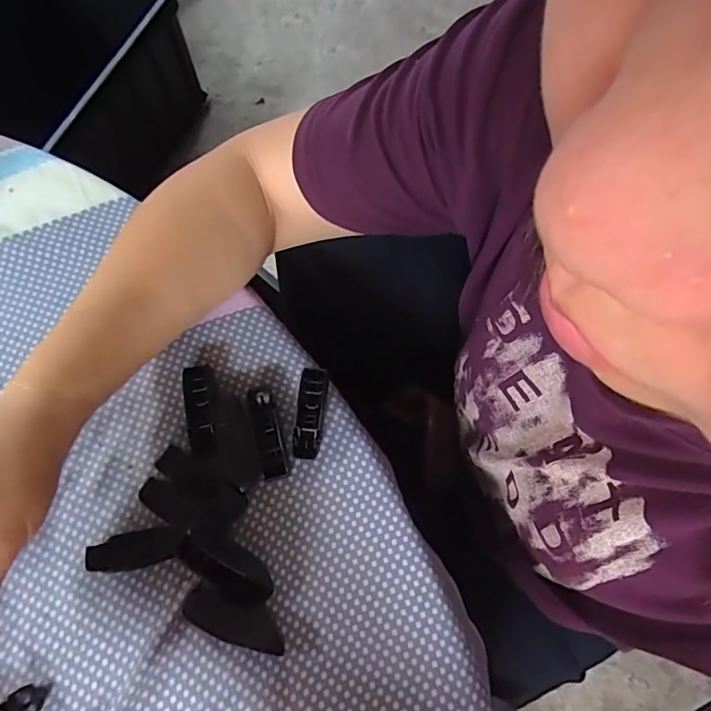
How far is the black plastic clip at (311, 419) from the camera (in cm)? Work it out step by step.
Opposite edges: (316, 368), (303, 460)
Real size ≈ 5.6 cm
Size in the image = √((316 - 303)² + (460 - 368)²) = 93 px
Focal length ≈ 500 px
Distance = focal length × real size / size in the image = 500 × 5.6 / 93 = 30.1 cm
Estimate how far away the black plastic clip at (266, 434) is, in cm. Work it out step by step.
Opposite edges: (257, 387), (278, 478)
Real size ≈ 5.6 cm
Size in the image = √((278 - 257)² + (478 - 387)²) = 93 px
Distance = focal length × real size / size in the image = 500 × 5.6 / 93 = 30.1 cm
